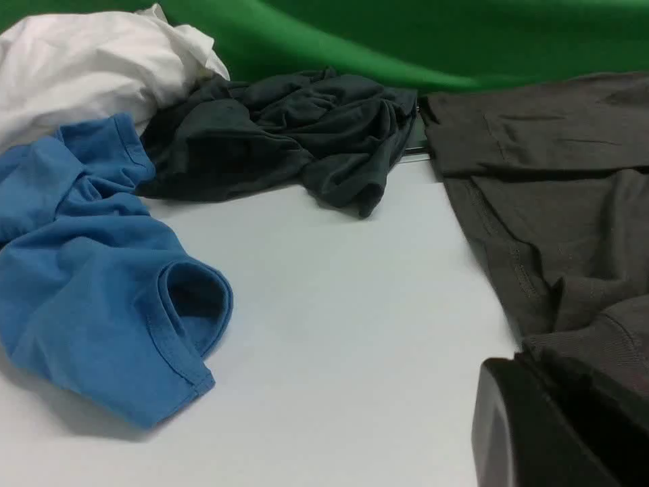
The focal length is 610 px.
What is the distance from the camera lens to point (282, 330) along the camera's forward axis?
1.209 feet

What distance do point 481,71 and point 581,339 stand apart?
1.256 ft

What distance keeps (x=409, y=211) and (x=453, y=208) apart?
33mm

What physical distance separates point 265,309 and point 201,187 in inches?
6.75

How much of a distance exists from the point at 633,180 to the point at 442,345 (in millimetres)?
221

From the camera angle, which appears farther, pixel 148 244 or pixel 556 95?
pixel 556 95

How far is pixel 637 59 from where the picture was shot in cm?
62.8

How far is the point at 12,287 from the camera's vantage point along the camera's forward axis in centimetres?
35.5

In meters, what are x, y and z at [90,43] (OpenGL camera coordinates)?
(-0.191, 0.163, -0.494)

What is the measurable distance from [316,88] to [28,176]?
255 mm

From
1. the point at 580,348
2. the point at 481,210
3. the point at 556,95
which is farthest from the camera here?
the point at 556,95

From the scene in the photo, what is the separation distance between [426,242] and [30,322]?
0.258 metres

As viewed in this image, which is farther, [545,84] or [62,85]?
[545,84]

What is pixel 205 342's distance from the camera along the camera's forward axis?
0.348 meters

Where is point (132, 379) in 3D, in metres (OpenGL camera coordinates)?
(-0.096, -0.068, -0.304)

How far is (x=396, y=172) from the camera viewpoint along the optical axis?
0.528 metres

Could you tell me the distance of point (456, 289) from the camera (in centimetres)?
38.6

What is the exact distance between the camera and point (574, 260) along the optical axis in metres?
0.384

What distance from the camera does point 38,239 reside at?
377 mm

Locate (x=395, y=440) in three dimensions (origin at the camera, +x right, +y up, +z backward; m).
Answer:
(0.034, -0.094, -0.293)

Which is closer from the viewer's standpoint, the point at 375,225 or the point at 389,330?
the point at 389,330

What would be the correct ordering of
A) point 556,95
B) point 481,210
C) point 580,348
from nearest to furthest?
1. point 580,348
2. point 481,210
3. point 556,95

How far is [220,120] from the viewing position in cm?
49.1
